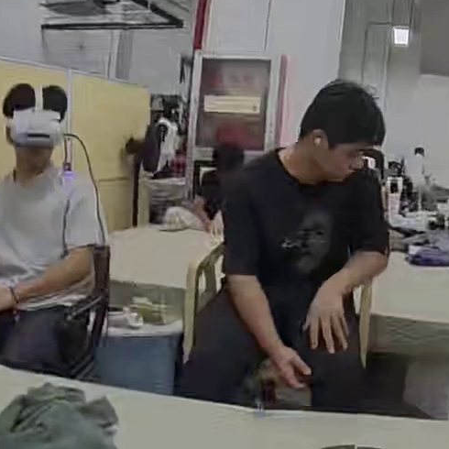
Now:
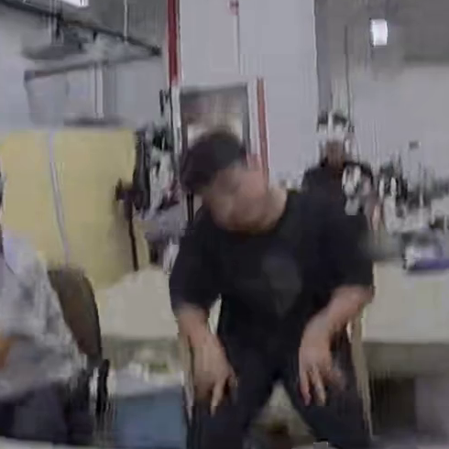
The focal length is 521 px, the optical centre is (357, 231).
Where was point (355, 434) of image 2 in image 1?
[353, 400]
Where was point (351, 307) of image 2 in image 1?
[365, 273]
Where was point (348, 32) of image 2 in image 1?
[368, 32]
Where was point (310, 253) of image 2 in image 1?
[339, 218]
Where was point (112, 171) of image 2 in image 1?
[126, 128]
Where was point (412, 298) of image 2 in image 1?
[419, 280]
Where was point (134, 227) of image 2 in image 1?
[139, 185]
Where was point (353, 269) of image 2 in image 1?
[374, 237]
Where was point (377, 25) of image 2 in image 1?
[399, 29]
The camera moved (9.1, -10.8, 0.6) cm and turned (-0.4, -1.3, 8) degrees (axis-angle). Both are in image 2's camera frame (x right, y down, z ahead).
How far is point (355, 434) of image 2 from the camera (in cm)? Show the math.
In image 1: (353, 400)
Lens distortion: too large to triangulate
Depth by eye ≈ 130.1 cm
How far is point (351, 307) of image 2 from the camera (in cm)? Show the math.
In image 1: (365, 273)
Lens distortion: small
Corrected for the turn = (365, 273) rotated by (0.4, 1.3, -8) degrees = (382, 267)
Parallax in y = 267 - 307 = -40 px
Pixels from centre = 267 - 231 = 36 px
Depth = (focal length * move down - pixels from centre * move ahead) / parallax = (521 * (-10.8) - 36 * 0.6) / (-40) = (-5626.8 - 21.6) / (-40) = -5648.4 / (-40) = 141.2 cm
